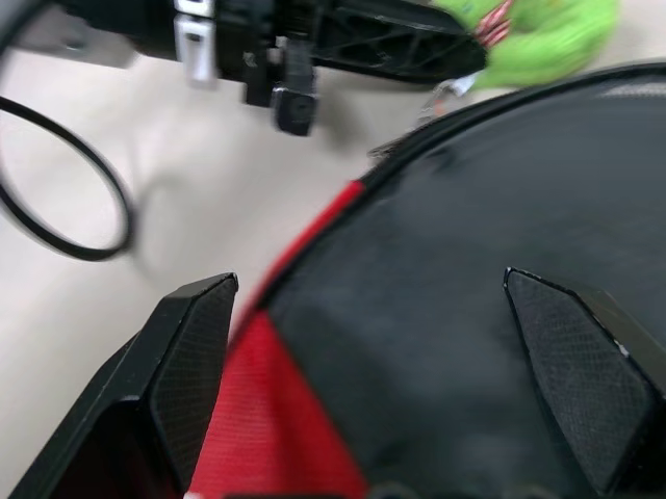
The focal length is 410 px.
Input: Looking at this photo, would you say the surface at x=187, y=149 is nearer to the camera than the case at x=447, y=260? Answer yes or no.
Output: No.
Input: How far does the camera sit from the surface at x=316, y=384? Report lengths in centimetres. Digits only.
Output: 10.5
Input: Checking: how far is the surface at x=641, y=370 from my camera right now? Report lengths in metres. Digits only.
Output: 0.061
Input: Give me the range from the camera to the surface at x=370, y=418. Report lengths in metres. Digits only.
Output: 0.097
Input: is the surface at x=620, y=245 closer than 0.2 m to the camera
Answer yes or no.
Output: Yes.
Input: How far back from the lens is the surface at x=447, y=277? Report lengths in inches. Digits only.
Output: 4.4
